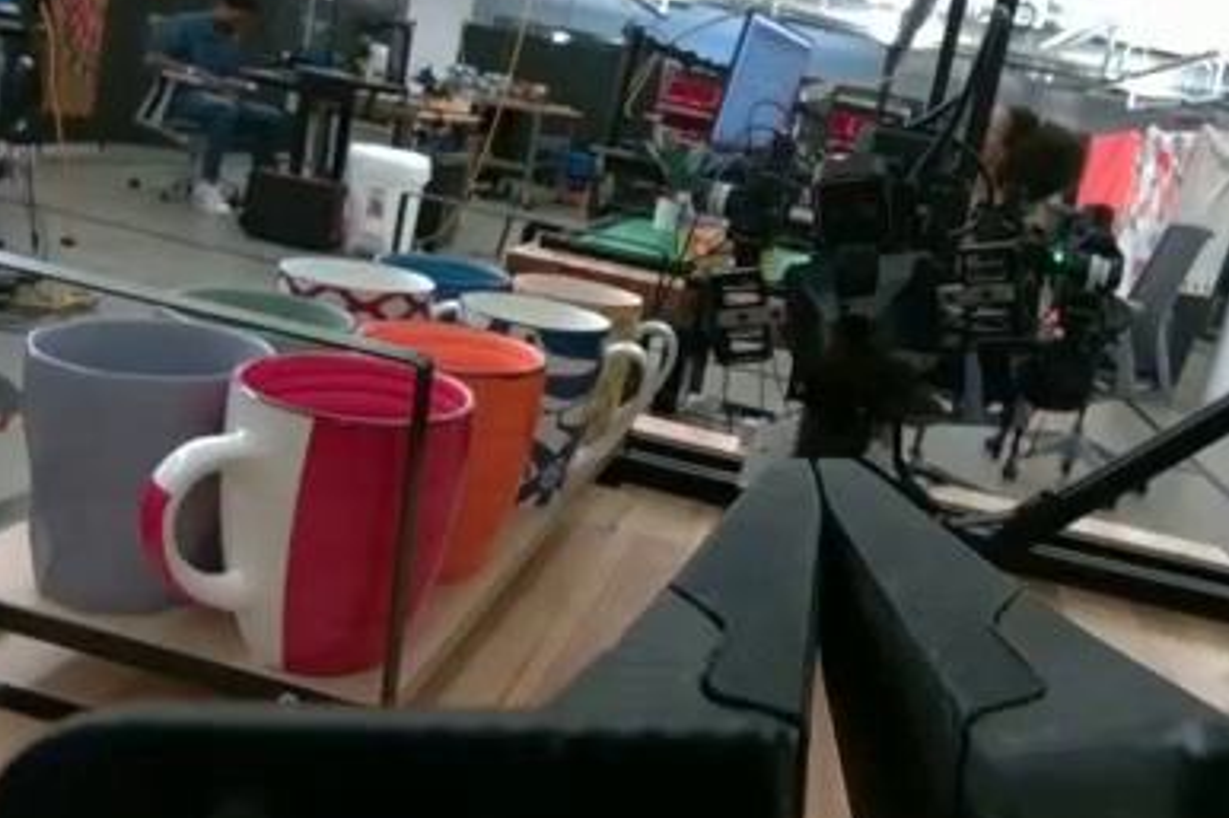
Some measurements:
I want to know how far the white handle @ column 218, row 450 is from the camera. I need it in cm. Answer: That's 34.8 cm.
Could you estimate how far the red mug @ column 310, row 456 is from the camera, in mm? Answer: About 353 mm from the camera.
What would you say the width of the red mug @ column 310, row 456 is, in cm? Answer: Just about 8.2 cm.
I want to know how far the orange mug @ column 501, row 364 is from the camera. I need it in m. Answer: About 0.486 m from the camera.
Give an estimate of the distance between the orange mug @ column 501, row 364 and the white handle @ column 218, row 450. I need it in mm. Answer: Approximately 155 mm.
